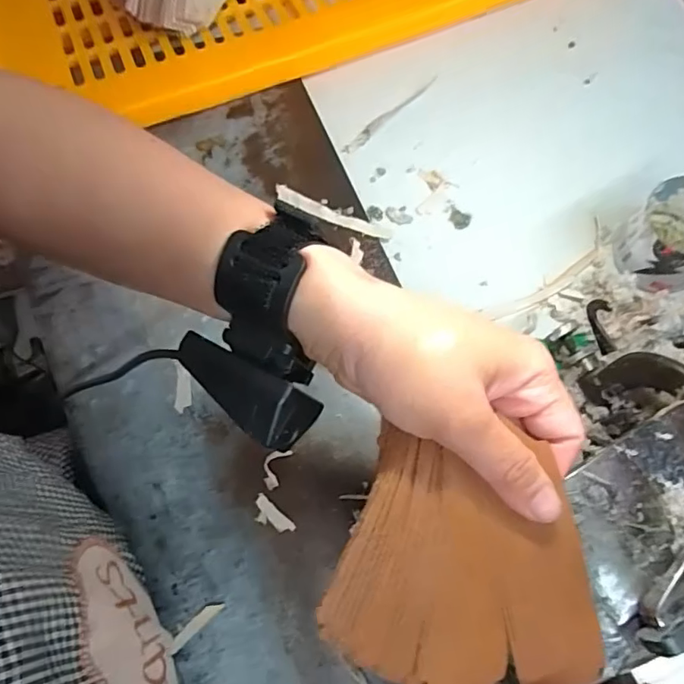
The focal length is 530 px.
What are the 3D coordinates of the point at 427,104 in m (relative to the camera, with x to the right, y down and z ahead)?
(0.071, -0.192, 0.457)

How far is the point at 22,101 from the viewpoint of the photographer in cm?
24.5

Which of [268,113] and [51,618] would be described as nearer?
[51,618]

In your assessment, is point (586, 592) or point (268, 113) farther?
point (268, 113)

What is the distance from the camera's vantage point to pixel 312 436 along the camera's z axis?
36.8 cm

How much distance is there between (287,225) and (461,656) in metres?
0.180

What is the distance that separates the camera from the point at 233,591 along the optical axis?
0.334 metres

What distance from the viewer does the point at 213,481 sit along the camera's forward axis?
0.356 meters

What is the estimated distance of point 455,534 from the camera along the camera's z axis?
19.8 centimetres

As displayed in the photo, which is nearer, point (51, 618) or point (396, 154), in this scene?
point (51, 618)

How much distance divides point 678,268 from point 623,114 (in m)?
0.165

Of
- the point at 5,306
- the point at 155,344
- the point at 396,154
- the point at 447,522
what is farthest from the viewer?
the point at 5,306

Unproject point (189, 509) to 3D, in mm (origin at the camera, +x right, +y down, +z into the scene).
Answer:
(-102, 114, 351)

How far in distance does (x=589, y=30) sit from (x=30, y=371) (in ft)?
3.034

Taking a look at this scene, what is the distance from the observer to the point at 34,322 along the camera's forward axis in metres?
0.908

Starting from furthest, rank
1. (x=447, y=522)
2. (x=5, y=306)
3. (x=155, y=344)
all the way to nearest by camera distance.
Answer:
1. (x=5, y=306)
2. (x=155, y=344)
3. (x=447, y=522)

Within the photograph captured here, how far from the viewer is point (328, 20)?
1.467ft

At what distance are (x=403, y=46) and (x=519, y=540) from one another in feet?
1.387

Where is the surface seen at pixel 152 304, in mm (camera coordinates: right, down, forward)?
(-137, -25, 397)

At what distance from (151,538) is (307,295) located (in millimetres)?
230

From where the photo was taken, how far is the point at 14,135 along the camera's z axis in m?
0.238

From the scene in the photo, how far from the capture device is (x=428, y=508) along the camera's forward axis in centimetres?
20.0

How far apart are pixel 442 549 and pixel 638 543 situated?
0.287 ft
